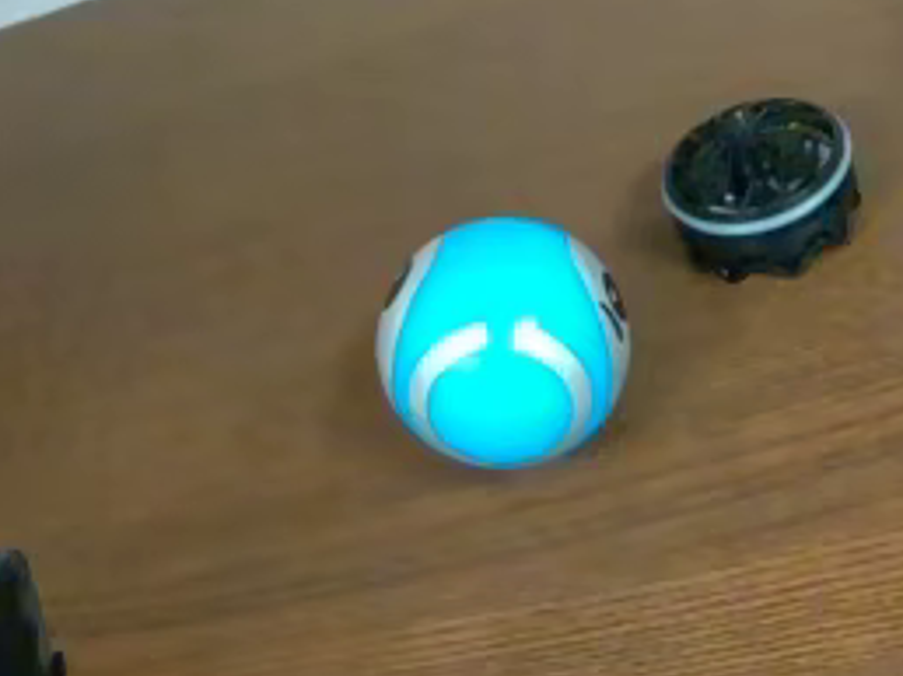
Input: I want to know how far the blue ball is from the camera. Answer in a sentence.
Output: That's 250 mm.
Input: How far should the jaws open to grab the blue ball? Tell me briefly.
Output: The blue ball: about 57 mm.
